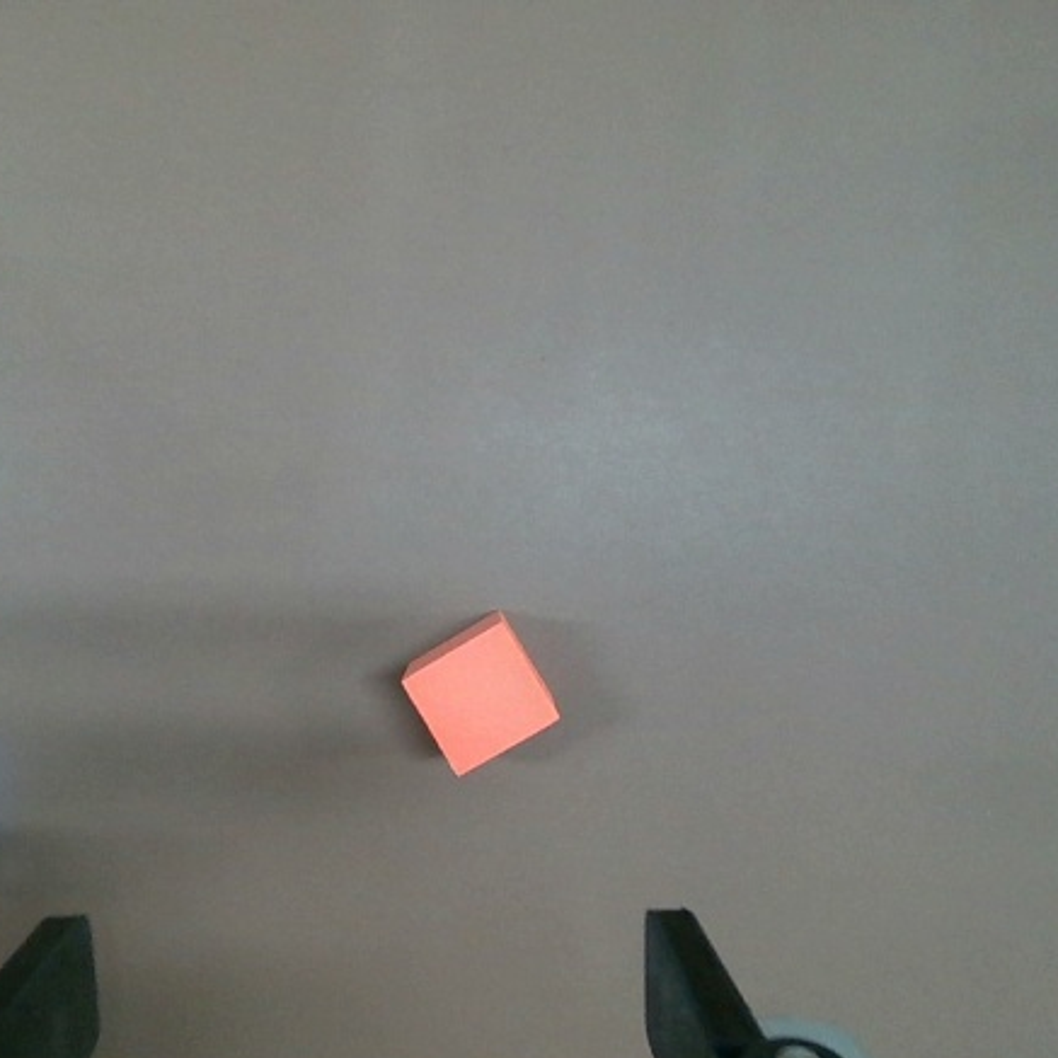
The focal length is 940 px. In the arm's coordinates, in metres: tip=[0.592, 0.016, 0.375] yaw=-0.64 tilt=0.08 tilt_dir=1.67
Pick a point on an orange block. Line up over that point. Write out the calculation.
Orange block: at (480, 696)
Spot straight below the gripper: (443, 666)
Offset right in the image ≈ 0.019 m
Offset up in the image ≈ -0.016 m
Image right, in the arm's axes = (cos(yaw), sin(yaw)) = (cos(-0.64), sin(-0.64)) = (0.802, -0.597)
Image up, in the arm's axes = (-sin(yaw), cos(yaw)) = (0.597, 0.802)
Move = offset right · image right + offset up · image up = 0.019 · (0.802, -0.597) + (-0.016) · (0.597, 0.802) = (0.006, -0.024) m
New position = tip + move = (0.592, 0.016) + (0.006, -0.024) = (0.598, -0.008) m
Distance to move = √(0.006² + (-0.024)²) = 0.025 m
Lined up already (within 0.02 m)? 0.025 ≥ 0.02, so no
